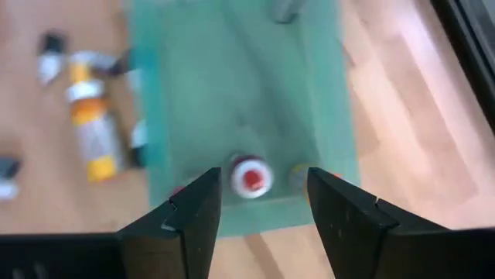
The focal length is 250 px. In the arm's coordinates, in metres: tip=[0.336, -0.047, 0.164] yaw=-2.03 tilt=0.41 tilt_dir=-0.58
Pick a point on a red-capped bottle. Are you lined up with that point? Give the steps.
Red-capped bottle: pixel (251, 177)
Spot straight below the gripper: (255, 169)
Gap right in the picture ≈ -0.004 m
Gap up in the picture ≈ -0.006 m
Picture right, in the arm's axes = (cos(yaw), sin(yaw)) = (cos(-2.03), sin(-2.03)) = (-0.443, -0.896)
Picture up, in the arm's axes = (-sin(yaw), cos(yaw)) = (0.896, -0.443)
Move = gap right × picture right + gap up × picture up = -0.004 × (-0.443, -0.896) + (-0.006) × (0.896, -0.443) = (-0.004, 0.006) m
Goal = tip + move = (0.336, -0.047) + (-0.004, 0.006) = (0.332, -0.041) m
Distance to move = √((-0.004)² + 0.006²) = 0.007 m
Lined up (within 0.02 m)? 0.007 < 0.02, so yes
